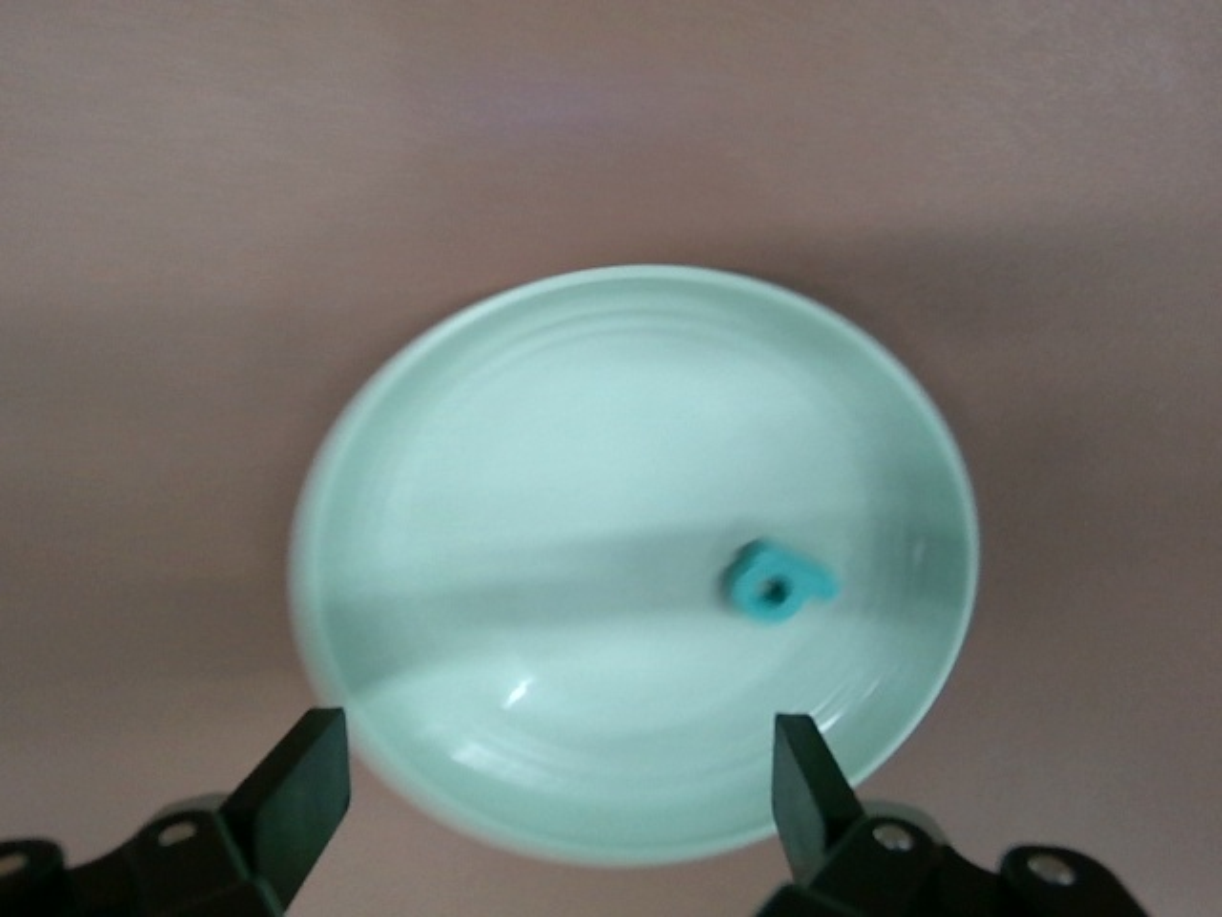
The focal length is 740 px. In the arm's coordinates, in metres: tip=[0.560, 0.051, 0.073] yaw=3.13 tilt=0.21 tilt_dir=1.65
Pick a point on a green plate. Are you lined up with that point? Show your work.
Green plate: at (531, 501)
Spot straight below the gripper: (574, 572)
Error right in the image ≈ -0.012 m
Error up in the image ≈ 0.025 m
Image right, in the arm's axes = (cos(yaw), sin(yaw)) = (cos(3.13), sin(3.13)) = (-1.000, 0.012)
Image up, in the arm's axes = (-sin(yaw), cos(yaw)) = (-0.012, -1.000)
Move = error right * image right + error up * image up = -0.012 * (-1.000, 0.012) + 0.025 * (-0.012, -1.000) = (0.012, -0.025) m
Goal = tip + move = (0.560, 0.051) + (0.012, -0.025) = (0.572, 0.026) m
Distance to move = sqrt(0.012^2 + (-0.025)^2) = 0.028 m
Lined up (within 0.02 m)? 0.028 >= 0.02, so no
